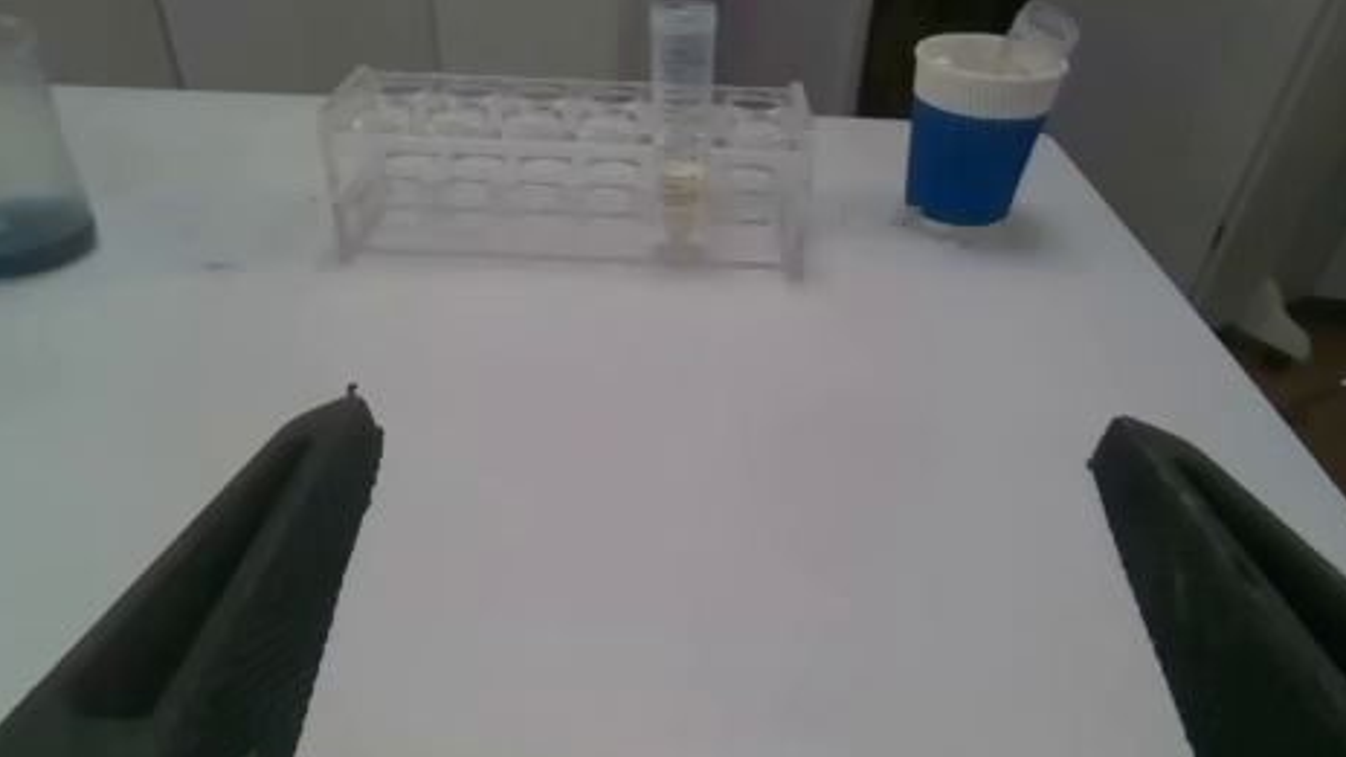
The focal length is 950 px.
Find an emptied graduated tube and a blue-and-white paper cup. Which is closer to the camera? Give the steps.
Emptied graduated tube: at (680, 15), depth ~ 42.6 cm
Blue-and-white paper cup: at (984, 97), depth ~ 46.9 cm
Compare the depths: 42.6 < 46.9
Answer: emptied graduated tube
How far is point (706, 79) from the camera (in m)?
0.439
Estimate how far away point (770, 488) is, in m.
0.355
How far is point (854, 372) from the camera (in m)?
0.416
